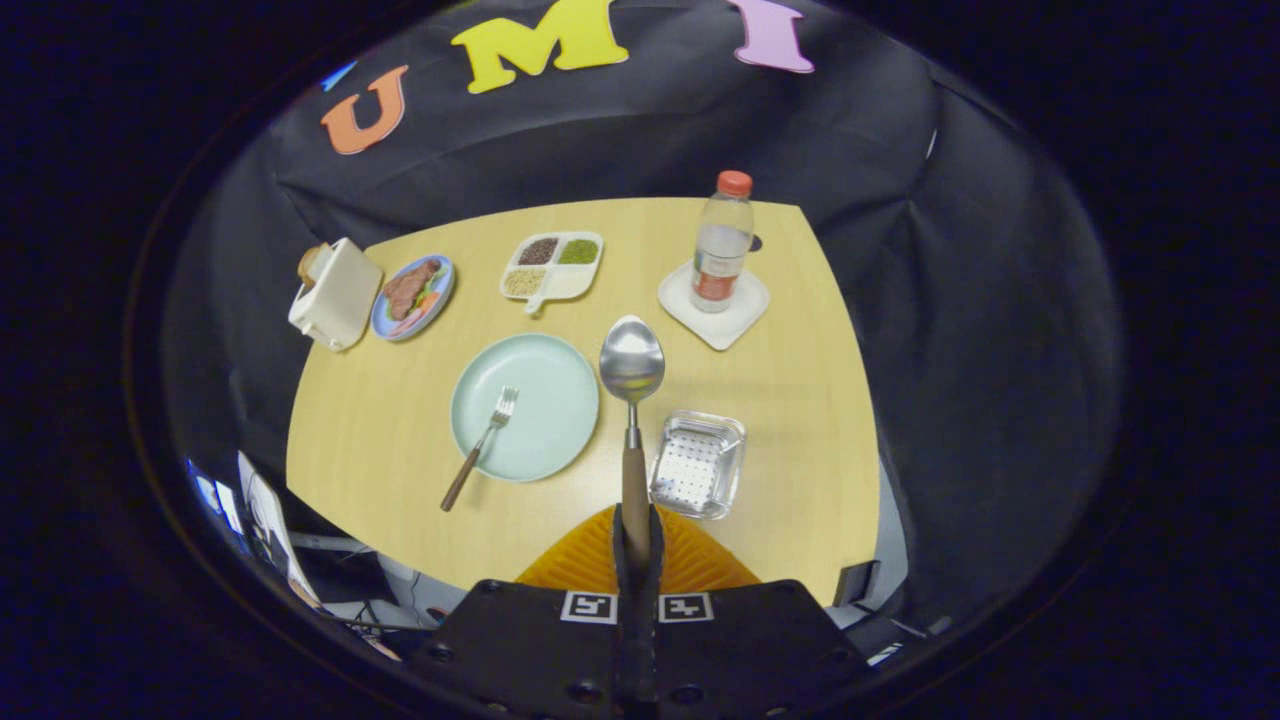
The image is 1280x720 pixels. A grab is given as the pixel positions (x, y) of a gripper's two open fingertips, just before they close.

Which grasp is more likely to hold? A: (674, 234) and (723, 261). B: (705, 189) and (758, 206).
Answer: B

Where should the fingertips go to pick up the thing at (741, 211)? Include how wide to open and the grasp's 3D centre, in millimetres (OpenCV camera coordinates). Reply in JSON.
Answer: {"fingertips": [[705, 189], [758, 198]], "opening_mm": 55, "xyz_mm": [83, -200, 273]}

